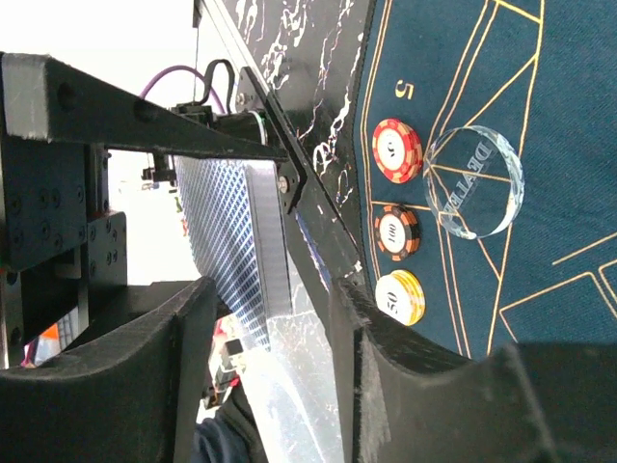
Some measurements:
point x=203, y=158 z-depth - 17.2 centimetres
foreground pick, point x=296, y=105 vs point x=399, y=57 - Point x=399, y=57
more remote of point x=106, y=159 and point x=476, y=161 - Point x=476, y=161
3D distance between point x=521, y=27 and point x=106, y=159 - 20.8 centimetres
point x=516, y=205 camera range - 21.9 centimetres
